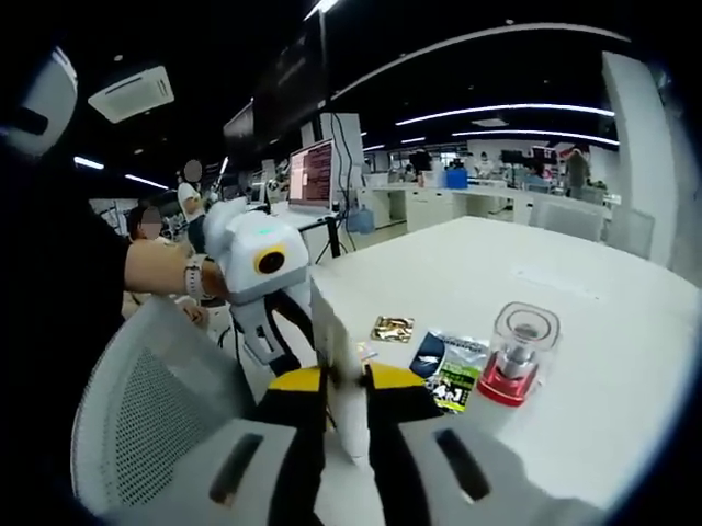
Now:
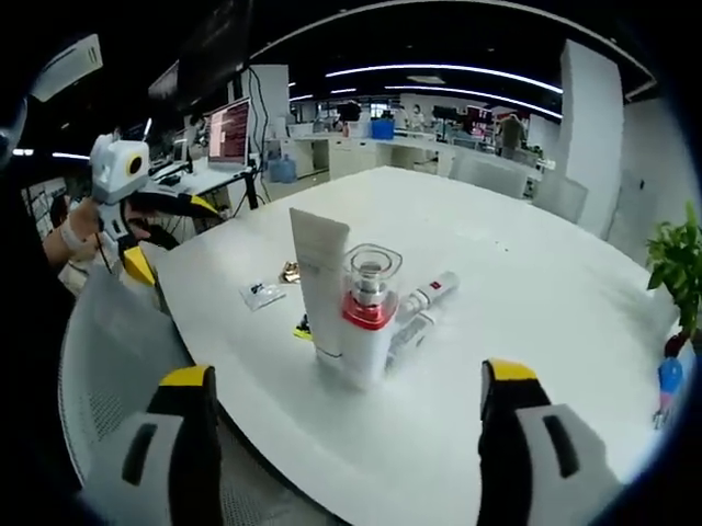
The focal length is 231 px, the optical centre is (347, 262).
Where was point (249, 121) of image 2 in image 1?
[333, 163]
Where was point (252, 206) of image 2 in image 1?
[335, 254]
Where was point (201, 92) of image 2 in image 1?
[280, 131]
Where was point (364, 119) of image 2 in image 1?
[438, 169]
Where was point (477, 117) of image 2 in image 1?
[543, 158]
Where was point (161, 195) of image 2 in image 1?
moved
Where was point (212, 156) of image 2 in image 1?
[293, 198]
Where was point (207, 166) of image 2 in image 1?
[288, 208]
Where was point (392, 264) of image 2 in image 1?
[551, 329]
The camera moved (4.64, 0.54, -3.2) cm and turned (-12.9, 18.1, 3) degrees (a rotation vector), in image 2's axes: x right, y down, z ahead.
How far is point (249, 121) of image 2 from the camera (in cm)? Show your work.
Same point in image 1: (333, 163)
Lens distortion: too large to triangulate
Depth ≈ 54.4 cm
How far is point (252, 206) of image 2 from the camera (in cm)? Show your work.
Same point in image 1: (335, 254)
Lens distortion: too large to triangulate
Depth ≈ 85.2 cm
